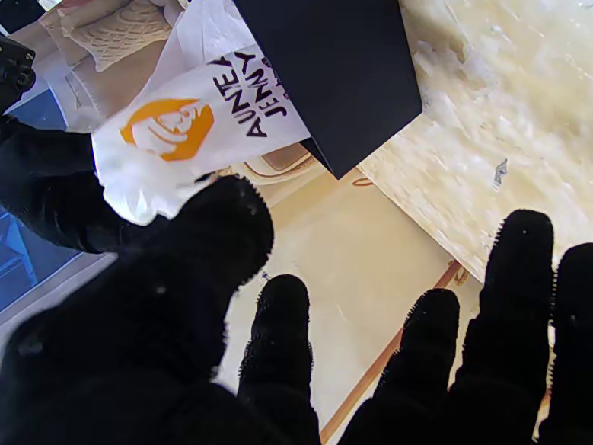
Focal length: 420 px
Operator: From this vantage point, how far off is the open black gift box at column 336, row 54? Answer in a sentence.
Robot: The depth is 21 centimeters.
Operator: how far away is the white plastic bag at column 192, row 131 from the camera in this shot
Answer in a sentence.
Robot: That's 23 centimeters.
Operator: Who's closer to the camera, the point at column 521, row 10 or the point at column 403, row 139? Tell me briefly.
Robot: Going with the point at column 521, row 10.
